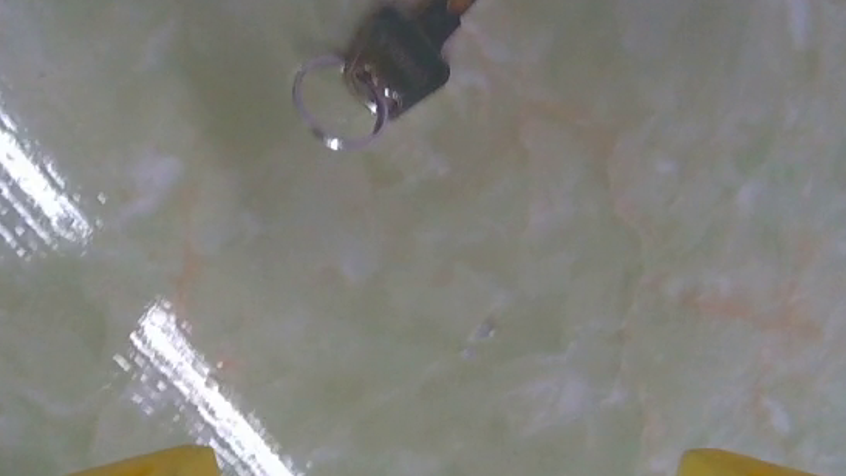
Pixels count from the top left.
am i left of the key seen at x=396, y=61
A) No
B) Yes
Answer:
A) No
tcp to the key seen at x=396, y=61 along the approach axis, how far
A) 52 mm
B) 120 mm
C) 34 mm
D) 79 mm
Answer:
D) 79 mm
